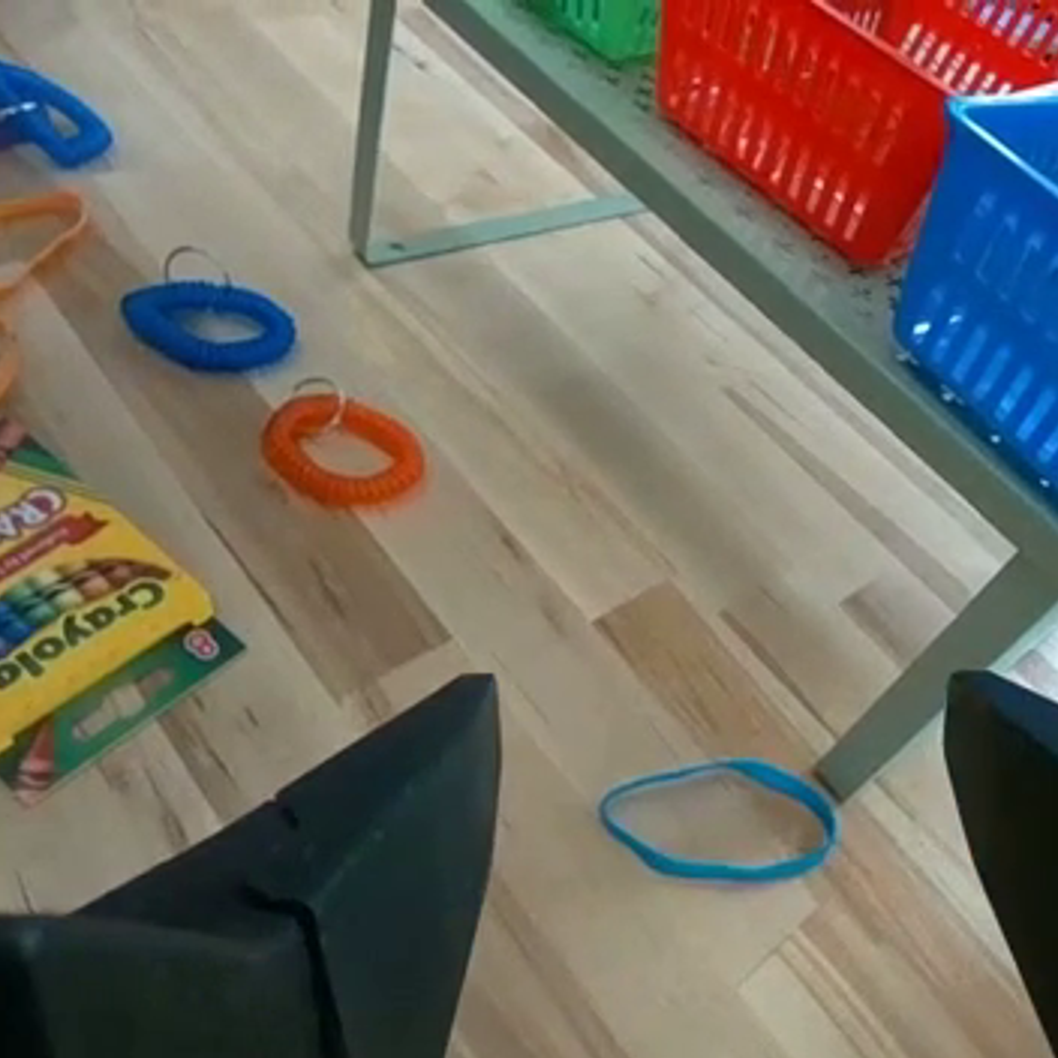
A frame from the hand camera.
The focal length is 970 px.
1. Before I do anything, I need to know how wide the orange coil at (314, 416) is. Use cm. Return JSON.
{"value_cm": 5.7}
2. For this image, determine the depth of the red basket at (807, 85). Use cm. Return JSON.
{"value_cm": 25.5}
